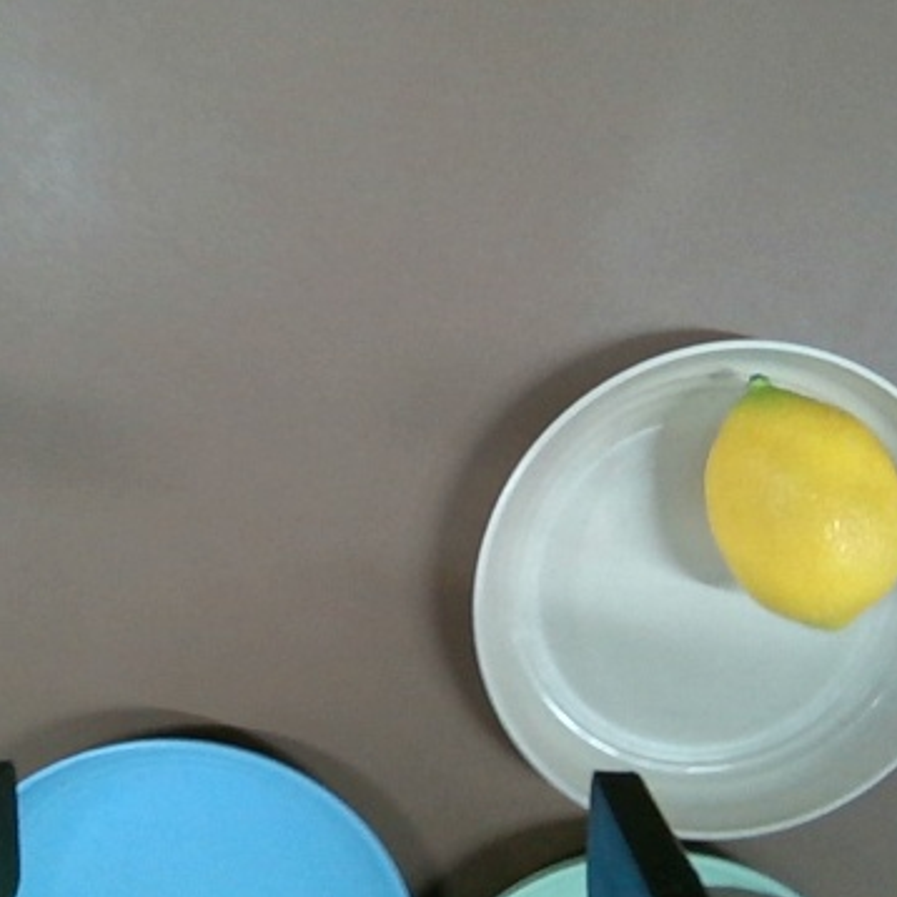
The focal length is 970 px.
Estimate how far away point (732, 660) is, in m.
0.389
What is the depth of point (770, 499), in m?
0.327
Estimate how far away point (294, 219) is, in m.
0.364
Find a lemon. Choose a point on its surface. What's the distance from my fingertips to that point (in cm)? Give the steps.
Where the fingertips would meet: at (305, 816), depth ~ 16.4 cm
Lemon: at (805, 499), depth ~ 32.1 cm
Ahead = object depth - fingertip depth = 32.1 - 16.4 = 15.7 cm
Right of the fingertips ~ 15.6 cm
Down from the fingertips ~ -4.5 cm
Distance = sqrt(ahead**2 + right**2 + down**2) = sqrt(15.7**2 + 15.6**2 + (-4.5)**2) = 22.6 cm
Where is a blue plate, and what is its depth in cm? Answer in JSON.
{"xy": [204, 895], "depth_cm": 40.1}
